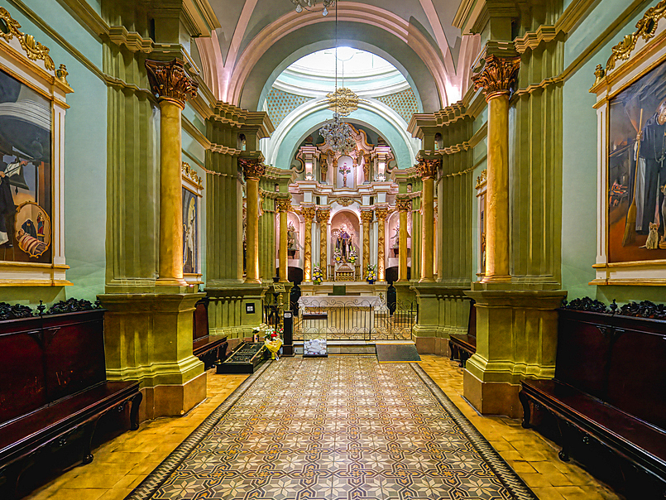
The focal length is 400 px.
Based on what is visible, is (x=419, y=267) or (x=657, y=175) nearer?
(x=657, y=175)

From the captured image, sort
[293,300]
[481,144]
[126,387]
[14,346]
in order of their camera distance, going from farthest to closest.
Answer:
[293,300]
[481,144]
[126,387]
[14,346]

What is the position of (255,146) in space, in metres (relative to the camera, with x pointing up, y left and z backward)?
(2.66, 2.02, -10.33)

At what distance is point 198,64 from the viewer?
8.65 metres

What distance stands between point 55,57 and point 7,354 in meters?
3.06

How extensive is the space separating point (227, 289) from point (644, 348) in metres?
7.93

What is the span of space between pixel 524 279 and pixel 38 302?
5579mm

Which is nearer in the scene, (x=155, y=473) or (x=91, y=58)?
(x=155, y=473)

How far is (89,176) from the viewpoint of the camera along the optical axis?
471 cm

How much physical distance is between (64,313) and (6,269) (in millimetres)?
785

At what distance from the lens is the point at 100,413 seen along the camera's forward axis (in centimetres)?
386

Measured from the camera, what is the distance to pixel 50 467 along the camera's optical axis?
11.8ft

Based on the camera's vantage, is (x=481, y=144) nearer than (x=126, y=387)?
No

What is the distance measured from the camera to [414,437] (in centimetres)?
455

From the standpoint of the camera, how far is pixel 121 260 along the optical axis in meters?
5.07

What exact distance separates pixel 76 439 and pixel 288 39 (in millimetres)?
9981

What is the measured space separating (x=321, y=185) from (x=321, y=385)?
1769 centimetres

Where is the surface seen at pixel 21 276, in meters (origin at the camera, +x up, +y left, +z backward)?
(-0.25, 2.92, -3.70)

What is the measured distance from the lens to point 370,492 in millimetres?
3391

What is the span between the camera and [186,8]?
5.34 m

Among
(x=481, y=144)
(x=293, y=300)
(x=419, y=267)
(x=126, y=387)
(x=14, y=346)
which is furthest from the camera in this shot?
(x=293, y=300)

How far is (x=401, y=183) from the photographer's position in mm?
17746

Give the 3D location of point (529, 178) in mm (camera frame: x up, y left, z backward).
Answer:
(949, -2585, -5404)
